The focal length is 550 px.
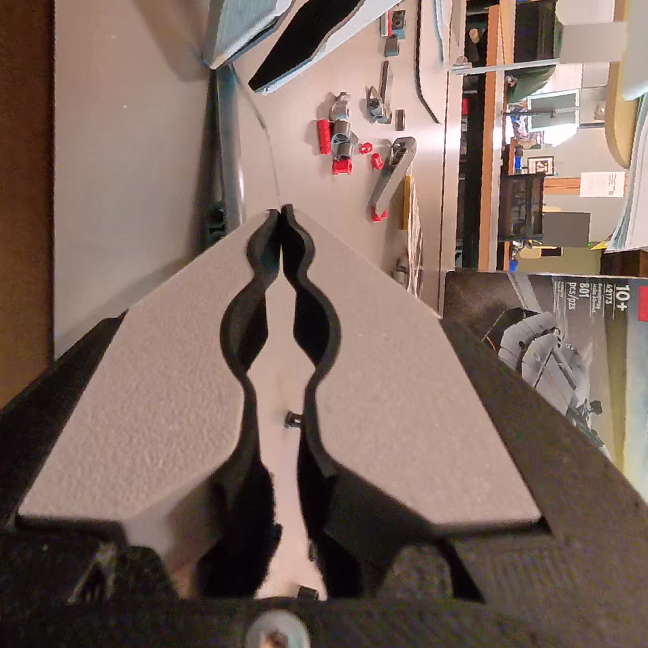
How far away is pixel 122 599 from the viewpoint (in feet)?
0.190

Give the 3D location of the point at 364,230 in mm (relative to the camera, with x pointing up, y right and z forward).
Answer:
(59, 23, 327)

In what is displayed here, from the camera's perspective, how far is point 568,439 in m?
0.079

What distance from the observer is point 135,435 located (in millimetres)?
74

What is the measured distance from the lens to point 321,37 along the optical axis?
149 millimetres

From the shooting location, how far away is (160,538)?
67 millimetres

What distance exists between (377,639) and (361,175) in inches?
11.01

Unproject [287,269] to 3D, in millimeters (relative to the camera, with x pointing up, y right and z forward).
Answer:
(14, -9, 126)

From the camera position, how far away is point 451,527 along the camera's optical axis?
0.068 metres

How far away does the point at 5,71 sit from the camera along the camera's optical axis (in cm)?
10.0

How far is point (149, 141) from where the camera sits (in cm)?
12.8

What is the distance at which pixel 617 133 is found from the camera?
1.509 ft

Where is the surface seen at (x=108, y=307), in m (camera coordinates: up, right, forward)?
(0.005, -0.049, 0.121)
